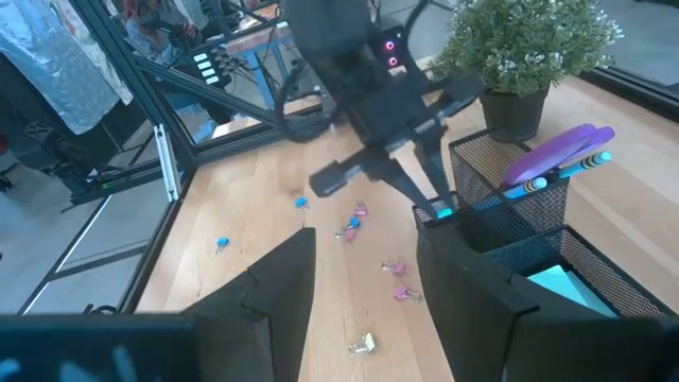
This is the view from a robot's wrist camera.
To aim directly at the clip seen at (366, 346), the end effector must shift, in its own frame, down.
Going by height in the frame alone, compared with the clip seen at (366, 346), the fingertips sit higher.
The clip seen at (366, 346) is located 9.1 inches from the end effector's fingertips.
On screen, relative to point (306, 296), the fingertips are higher.
